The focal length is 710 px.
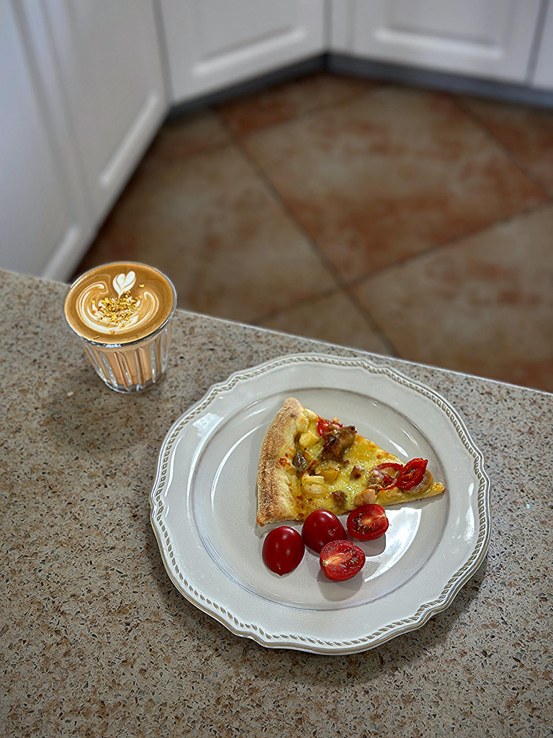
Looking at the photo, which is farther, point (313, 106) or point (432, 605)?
point (313, 106)

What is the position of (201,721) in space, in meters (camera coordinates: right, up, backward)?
(-0.08, -0.35, -0.71)

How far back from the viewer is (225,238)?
2383 mm

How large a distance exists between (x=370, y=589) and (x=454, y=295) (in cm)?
158

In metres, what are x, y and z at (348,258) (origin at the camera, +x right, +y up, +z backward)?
(0.23, 0.36, -2.31)

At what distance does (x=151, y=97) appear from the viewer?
243cm

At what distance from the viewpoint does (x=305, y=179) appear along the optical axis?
8.28 ft

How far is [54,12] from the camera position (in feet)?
5.76

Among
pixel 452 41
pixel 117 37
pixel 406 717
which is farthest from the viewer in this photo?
pixel 452 41

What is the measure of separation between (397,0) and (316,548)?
2.27 meters

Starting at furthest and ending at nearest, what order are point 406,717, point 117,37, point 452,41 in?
point 452,41 > point 117,37 > point 406,717

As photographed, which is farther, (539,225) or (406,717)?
(539,225)

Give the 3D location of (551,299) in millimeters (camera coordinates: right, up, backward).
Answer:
(836, 211, -2168)

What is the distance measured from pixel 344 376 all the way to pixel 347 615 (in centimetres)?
32

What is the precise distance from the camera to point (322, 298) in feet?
7.32

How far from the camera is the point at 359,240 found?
235 cm

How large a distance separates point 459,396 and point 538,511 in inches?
7.2

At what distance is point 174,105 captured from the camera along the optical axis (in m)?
2.69

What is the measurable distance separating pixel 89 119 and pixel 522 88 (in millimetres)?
1631

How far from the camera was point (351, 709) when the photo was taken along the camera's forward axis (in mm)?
720

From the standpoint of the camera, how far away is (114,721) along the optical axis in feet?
2.35

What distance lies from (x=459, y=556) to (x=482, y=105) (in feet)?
7.79

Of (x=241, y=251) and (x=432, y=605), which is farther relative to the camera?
(x=241, y=251)
